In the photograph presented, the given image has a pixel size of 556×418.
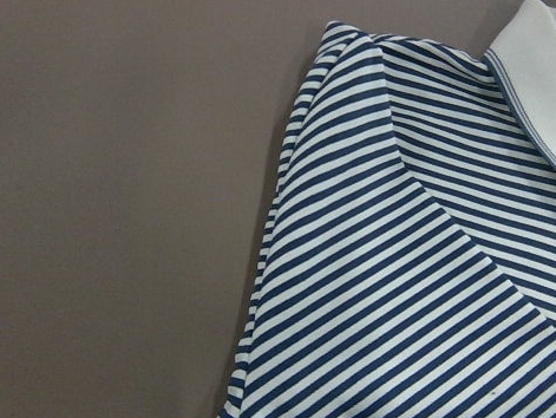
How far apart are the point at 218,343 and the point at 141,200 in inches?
2.72

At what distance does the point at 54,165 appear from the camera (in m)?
0.239

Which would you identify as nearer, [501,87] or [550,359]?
[550,359]

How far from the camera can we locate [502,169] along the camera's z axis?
25.0cm

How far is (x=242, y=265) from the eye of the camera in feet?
0.748

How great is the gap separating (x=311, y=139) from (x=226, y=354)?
0.313 ft

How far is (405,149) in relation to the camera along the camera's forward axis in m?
0.250

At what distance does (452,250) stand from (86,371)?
6.03 inches

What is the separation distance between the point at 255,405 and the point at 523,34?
0.690 ft

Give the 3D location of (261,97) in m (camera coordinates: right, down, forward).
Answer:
(-0.008, -0.052, 0.258)

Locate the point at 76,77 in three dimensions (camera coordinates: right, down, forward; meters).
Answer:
(-0.092, -0.060, 0.256)

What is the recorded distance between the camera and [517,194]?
0.805 feet

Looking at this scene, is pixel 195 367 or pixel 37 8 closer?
pixel 195 367

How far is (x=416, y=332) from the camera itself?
8.36 inches

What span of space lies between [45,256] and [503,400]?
188mm

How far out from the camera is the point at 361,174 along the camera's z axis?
9.25 inches

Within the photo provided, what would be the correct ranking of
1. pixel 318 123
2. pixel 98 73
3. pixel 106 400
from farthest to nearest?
1. pixel 98 73
2. pixel 318 123
3. pixel 106 400

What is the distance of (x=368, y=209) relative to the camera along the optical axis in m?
0.231

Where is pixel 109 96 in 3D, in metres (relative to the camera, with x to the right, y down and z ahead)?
(-0.076, -0.051, 0.253)

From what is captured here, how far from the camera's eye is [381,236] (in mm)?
228

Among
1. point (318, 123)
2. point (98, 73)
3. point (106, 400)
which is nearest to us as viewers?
point (106, 400)

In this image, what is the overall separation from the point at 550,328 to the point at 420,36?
15.3 centimetres

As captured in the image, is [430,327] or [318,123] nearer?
[430,327]
